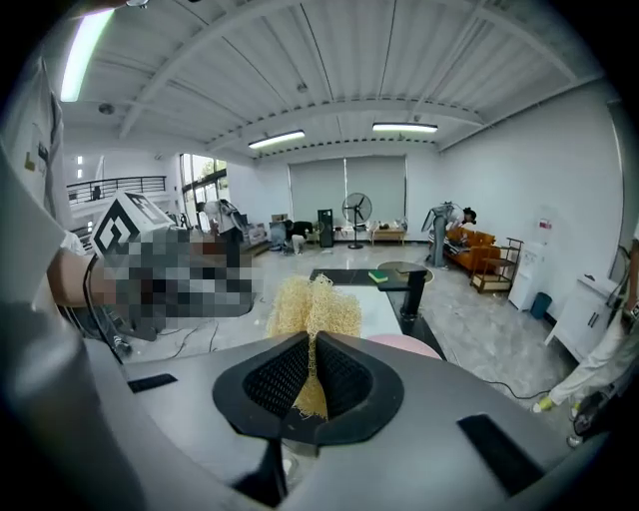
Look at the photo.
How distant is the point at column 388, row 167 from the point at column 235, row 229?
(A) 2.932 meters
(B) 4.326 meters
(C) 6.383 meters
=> B
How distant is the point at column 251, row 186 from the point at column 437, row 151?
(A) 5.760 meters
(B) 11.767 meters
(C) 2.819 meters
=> A
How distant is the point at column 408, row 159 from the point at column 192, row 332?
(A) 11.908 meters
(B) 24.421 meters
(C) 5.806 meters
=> C
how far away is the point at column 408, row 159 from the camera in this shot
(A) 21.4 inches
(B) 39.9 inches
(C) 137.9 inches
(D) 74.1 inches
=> C
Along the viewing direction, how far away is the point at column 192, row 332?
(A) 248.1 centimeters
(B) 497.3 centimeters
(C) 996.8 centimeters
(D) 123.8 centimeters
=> D
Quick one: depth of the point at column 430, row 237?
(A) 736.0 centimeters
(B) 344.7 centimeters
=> B
